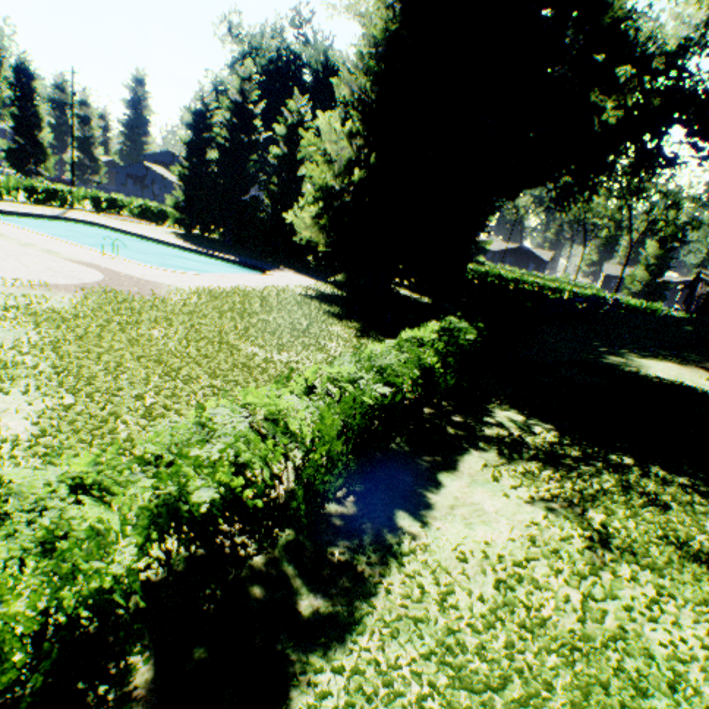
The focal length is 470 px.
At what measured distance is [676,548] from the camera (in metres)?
6.67

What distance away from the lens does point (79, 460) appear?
3.44 metres

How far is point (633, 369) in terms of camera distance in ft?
65.9

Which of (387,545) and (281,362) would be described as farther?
(281,362)

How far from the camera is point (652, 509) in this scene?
7.70m

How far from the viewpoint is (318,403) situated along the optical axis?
584 centimetres

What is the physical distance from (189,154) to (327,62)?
75.2 feet

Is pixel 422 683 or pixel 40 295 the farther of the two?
pixel 40 295

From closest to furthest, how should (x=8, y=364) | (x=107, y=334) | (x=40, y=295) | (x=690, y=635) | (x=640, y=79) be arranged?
(x=690, y=635) < (x=8, y=364) < (x=107, y=334) < (x=40, y=295) < (x=640, y=79)

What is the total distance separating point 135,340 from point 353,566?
9045 mm

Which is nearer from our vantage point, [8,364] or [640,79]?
[8,364]

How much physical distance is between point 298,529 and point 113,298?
41.4ft

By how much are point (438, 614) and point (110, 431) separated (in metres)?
5.60

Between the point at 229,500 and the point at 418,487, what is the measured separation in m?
4.02

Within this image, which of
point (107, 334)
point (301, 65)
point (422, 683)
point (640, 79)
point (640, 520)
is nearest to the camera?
point (422, 683)

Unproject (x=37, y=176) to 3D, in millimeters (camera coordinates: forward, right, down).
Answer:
(66077, -44853, -24864)

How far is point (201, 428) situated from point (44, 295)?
12629 mm

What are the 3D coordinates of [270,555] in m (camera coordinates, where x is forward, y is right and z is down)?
(5.30, -1.00, 2.39)

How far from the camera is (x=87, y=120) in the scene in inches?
3169

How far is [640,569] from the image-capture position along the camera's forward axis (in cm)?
597

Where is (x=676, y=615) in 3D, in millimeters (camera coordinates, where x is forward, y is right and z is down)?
(5200, 3573, 2932)

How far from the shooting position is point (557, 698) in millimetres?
3948

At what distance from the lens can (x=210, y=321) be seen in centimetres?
1514
